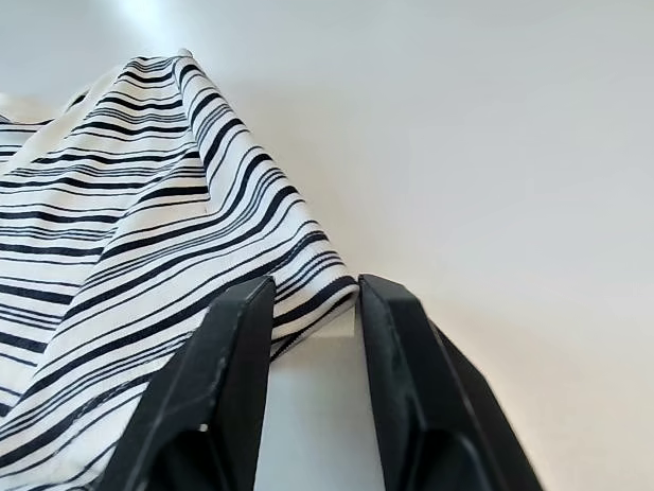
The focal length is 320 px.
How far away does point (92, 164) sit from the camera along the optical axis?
17.0cm

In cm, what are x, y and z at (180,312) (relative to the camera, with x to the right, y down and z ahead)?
(-5.1, 2.3, 11.1)

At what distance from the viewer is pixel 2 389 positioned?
104 mm

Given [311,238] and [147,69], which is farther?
[147,69]

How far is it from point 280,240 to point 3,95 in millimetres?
256

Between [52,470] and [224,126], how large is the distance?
139 mm

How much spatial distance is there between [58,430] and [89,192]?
114mm

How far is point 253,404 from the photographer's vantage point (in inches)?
2.67

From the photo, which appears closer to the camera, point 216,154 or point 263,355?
point 263,355

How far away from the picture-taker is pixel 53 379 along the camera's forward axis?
101mm

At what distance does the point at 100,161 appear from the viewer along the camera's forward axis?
0.560 ft

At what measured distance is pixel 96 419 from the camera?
8.8 centimetres

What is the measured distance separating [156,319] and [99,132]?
13.2cm

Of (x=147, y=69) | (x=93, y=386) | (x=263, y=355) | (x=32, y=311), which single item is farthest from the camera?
(x=147, y=69)

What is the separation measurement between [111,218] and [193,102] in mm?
73

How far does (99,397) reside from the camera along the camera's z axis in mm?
93

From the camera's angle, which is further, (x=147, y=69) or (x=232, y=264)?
(x=147, y=69)

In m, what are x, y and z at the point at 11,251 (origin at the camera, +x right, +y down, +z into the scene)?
(-0.145, 0.003, 0.144)

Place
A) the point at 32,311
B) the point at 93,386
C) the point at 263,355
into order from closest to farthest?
1. the point at 263,355
2. the point at 93,386
3. the point at 32,311

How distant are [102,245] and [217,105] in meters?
0.085

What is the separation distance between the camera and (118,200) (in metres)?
0.155

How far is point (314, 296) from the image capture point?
10.0cm

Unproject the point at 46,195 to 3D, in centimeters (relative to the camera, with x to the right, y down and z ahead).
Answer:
(-14.1, -2.5, 16.0)
